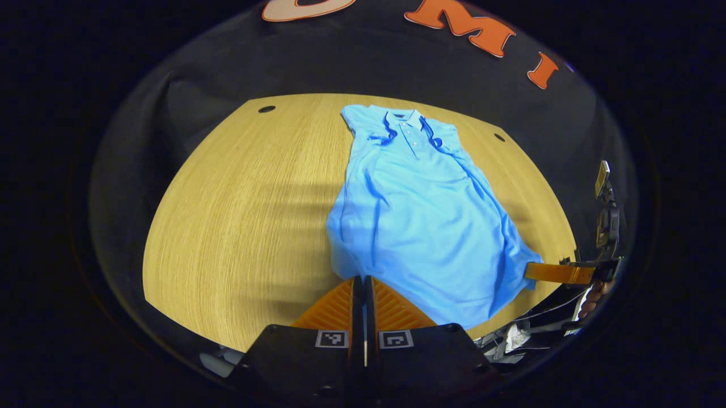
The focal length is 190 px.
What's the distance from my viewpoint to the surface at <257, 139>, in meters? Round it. 0.33
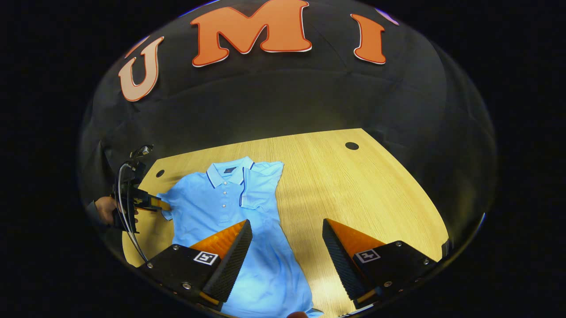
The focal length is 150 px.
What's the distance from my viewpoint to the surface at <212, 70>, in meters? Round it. 0.30
